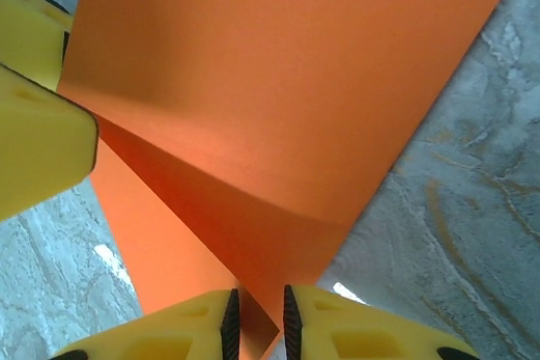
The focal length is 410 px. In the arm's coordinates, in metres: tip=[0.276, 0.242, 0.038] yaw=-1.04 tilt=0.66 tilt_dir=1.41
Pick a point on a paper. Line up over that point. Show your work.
Paper: at (299, 71)
Going straight down, the gripper lands at: (304, 275)
Offset right in the picture: about 0.002 m
Offset up in the picture: about 0.055 m
Picture right, in the arm's axes = (cos(yaw), sin(yaw)) = (cos(-1.04), sin(-1.04)) = (0.506, -0.862)
Picture up, in the arm's axes = (-sin(yaw), cos(yaw)) = (0.862, 0.506)
Move = offset right * picture right + offset up * picture up = 0.002 * (0.506, -0.862) + 0.055 * (0.862, 0.506) = (0.048, 0.026) m
Goal = tip + move = (0.276, 0.242) + (0.048, 0.026) = (0.324, 0.268) m
Distance to move = sqrt(0.048^2 + 0.026^2) = 0.055 m
Lined up to begin with (within 0.02 m)? 0.055 >= 0.02, so no
